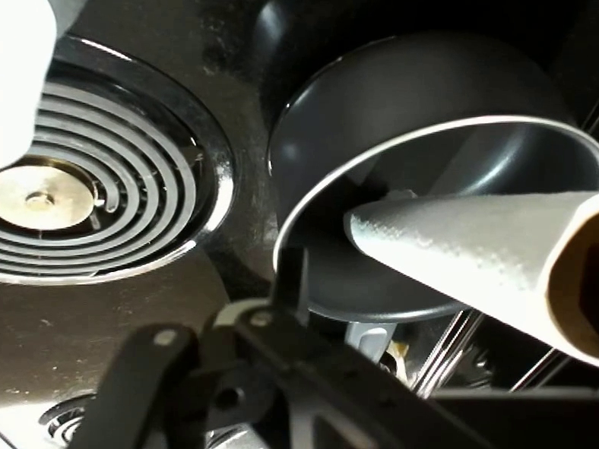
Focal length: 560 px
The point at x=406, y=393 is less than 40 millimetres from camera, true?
No.

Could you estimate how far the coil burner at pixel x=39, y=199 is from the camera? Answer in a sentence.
The range from the camera to the coil burner at pixel x=39, y=199 is 364 millimetres.

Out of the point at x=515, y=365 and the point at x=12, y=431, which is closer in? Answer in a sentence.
Measured from the camera, the closer of the point at x=515, y=365 and the point at x=12, y=431 is the point at x=515, y=365.

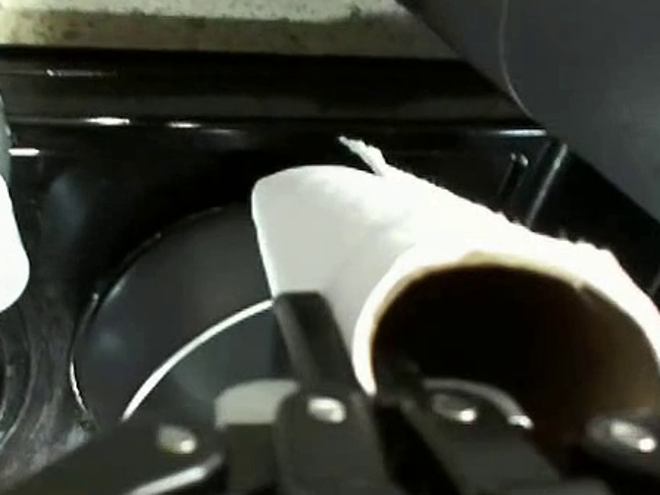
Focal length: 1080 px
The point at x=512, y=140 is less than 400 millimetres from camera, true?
No.

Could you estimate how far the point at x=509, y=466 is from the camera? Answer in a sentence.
The range from the camera to the point at x=509, y=466 is 122 millimetres.

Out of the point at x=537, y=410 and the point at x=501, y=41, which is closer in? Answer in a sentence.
Measured from the camera, the closer of the point at x=537, y=410 and the point at x=501, y=41 is the point at x=537, y=410.

